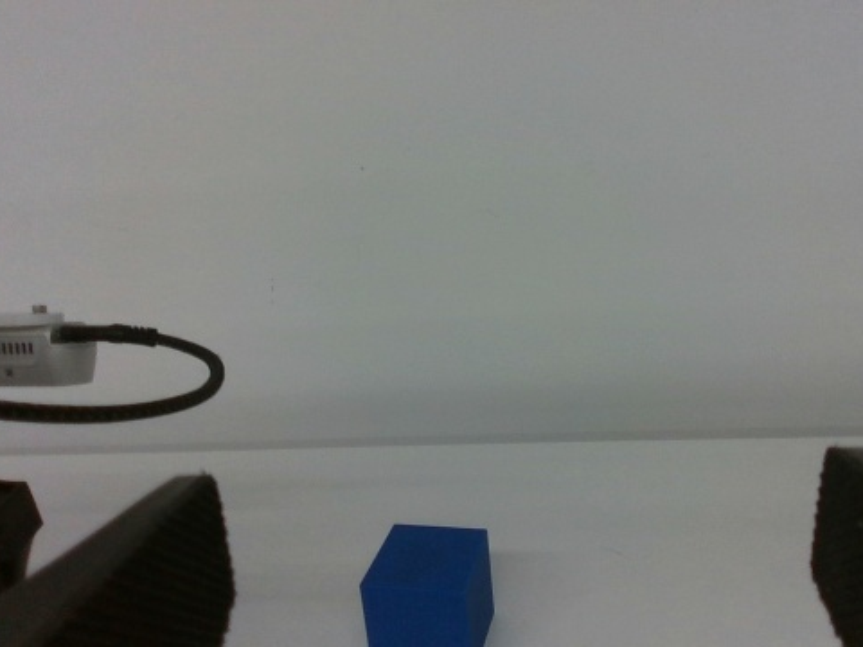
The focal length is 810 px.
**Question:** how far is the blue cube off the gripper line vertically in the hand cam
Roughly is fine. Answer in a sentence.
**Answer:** To line the gripper up with the blue cube in its own frame, it must move 17 cm down.

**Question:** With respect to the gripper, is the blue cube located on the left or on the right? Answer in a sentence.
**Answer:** In the photo, the blue cube is found to the left of the gripper.

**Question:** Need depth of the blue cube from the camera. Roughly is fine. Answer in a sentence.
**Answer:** The range from the camera to the blue cube is 38 cm.

